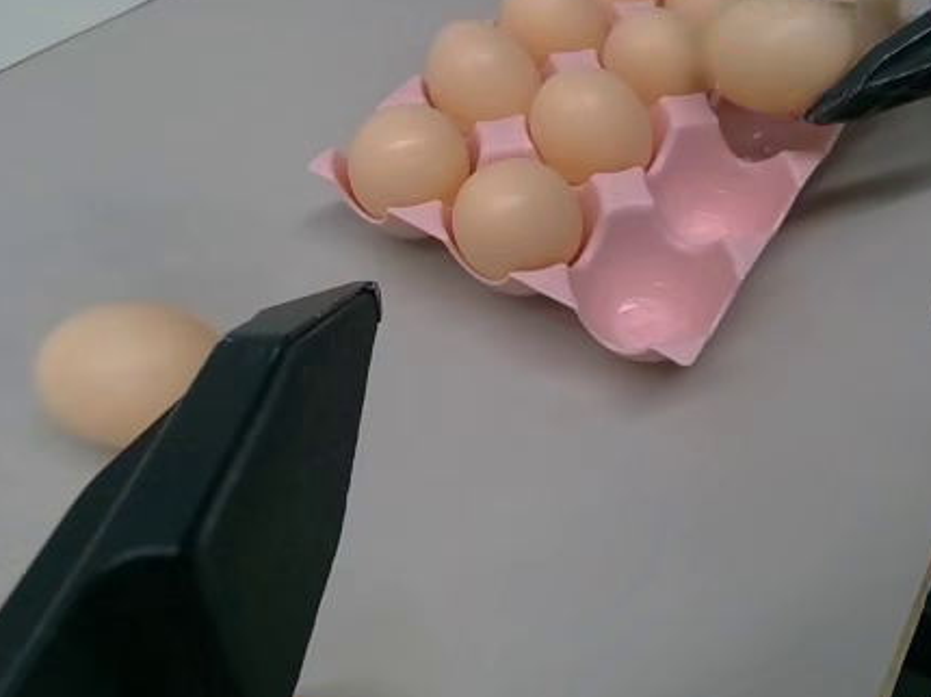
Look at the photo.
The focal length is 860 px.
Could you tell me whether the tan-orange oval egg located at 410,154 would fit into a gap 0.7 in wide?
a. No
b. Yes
a.

